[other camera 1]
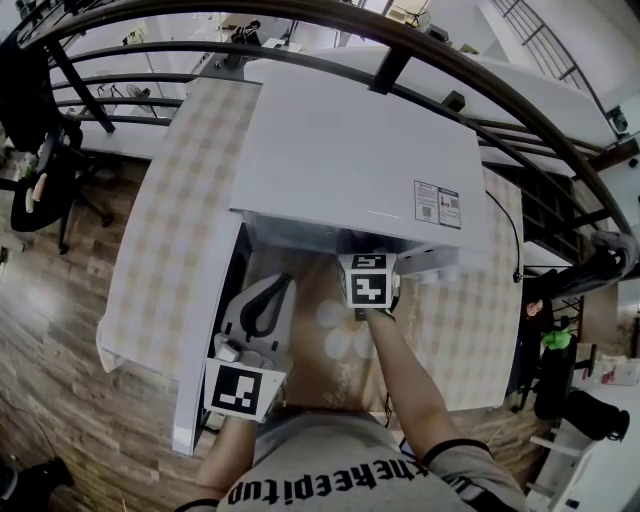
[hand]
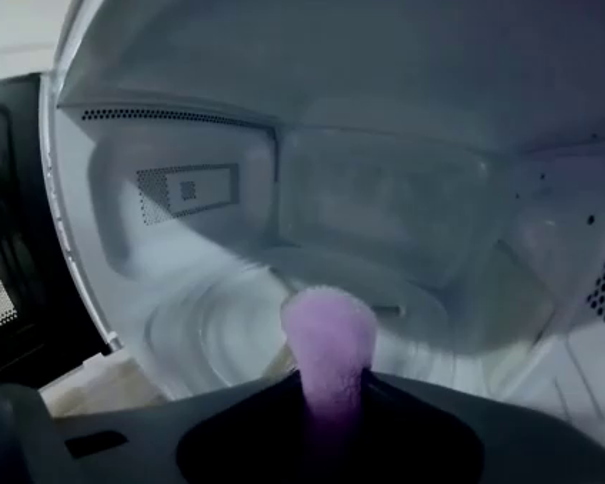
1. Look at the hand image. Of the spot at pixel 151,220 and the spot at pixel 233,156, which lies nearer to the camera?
the spot at pixel 151,220
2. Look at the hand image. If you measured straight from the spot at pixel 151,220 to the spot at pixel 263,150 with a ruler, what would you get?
17.9 cm
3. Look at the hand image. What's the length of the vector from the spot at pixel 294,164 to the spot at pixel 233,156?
9.1 cm
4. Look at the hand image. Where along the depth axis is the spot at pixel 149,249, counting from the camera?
20.4 cm
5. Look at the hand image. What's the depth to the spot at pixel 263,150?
30.6 cm
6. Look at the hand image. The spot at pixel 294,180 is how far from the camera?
32.7 cm
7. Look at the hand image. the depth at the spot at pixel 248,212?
32.1 cm
